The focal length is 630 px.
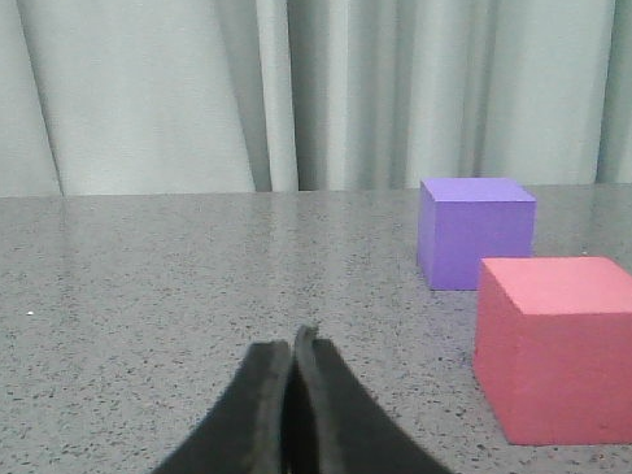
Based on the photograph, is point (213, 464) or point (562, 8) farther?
point (562, 8)

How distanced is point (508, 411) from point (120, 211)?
1.404ft

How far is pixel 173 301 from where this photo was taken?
398 mm

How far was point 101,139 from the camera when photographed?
24.98 inches

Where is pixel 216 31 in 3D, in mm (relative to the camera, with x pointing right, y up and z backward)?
(-96, 197, -609)

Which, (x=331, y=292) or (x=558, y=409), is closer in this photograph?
(x=558, y=409)

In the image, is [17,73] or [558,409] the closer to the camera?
[558,409]

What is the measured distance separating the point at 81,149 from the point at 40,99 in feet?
0.200

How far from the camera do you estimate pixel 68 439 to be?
0.267 m

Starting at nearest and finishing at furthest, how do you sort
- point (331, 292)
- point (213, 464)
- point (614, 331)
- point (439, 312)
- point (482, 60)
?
point (213, 464) → point (614, 331) → point (439, 312) → point (331, 292) → point (482, 60)

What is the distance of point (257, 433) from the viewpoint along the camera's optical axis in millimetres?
82

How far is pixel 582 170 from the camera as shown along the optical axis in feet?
2.182

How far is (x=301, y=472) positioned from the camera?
9.5cm

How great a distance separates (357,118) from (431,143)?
0.079 m

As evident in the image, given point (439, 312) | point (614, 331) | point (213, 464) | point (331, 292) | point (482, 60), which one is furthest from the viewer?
point (482, 60)

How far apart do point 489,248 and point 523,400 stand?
0.159 metres

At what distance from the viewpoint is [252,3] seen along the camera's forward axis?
0.625 metres

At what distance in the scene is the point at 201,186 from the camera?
2.127 feet

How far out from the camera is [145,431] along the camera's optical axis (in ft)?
0.893

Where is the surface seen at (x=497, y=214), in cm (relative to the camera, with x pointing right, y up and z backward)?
(11.1, 1.4, -39.6)

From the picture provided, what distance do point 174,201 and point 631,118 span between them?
46.6 cm

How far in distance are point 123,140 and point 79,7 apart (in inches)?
5.13

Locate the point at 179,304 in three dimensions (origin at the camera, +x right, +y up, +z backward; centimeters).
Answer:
(-8.5, -4.2, -39.4)
